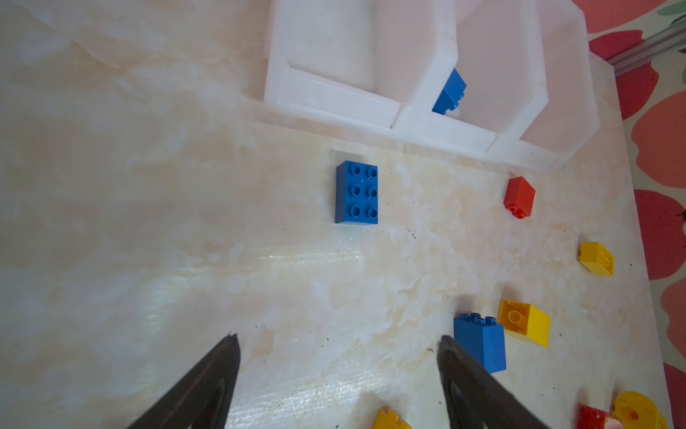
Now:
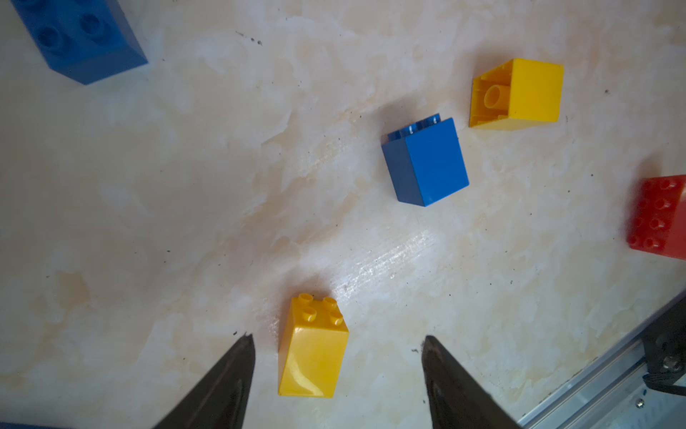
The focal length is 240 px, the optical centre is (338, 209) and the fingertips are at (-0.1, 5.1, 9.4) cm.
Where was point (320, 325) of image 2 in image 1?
out of view
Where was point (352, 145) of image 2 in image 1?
[440, 311]
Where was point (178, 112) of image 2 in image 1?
[368, 256]
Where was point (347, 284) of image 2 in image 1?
[414, 413]
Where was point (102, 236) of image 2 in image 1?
[298, 312]
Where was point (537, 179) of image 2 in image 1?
[525, 377]
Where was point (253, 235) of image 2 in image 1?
[375, 349]
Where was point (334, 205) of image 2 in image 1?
[422, 347]
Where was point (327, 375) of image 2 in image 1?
out of view
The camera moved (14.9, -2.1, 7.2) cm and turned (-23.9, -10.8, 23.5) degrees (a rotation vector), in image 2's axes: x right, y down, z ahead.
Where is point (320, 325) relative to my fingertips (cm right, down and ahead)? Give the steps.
In image 1: out of view, so can't triangulate
Estimated depth ≈ 13.5 cm
Right of the camera ≈ -1.0 cm
Down from the camera ≈ 6.1 cm
Offset = (right, down, depth) - fingertips = (-1.0, 6.1, 13.5) - (-0.1, 5.1, 9.4) = (-0.9, 1.0, 4.1) cm
Would closing now pinch that exact spot? no
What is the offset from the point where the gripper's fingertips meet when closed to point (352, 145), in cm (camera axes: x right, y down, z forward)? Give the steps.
In image 1: (440, 311)
Lens distortion: small
Corrected for the turn = (440, 311) rotated by (23.9, 10.8, -23.5) degrees = (506, 152)
Shift in x = 506 - 352 = 154 px
Pixels from centre = 506 - 338 = 168 px
Depth = (focal length × move right - pixels from centre × move ahead) / shift = (240 × 14.9 - 168 × 7.2) / 154 = (3576 - 1209.6) / 154 = 2366.4 / 154 = 15.4 cm
Right of the camera ≈ 0.9 cm
Down from the camera ≈ -3.8 cm
Offset = (right, down, depth) - fingertips = (0.9, -3.8, 15.4) - (-0.1, 5.1, 9.4) = (1.0, -8.9, 6.0) cm
Would closing now pinch that exact spot? no
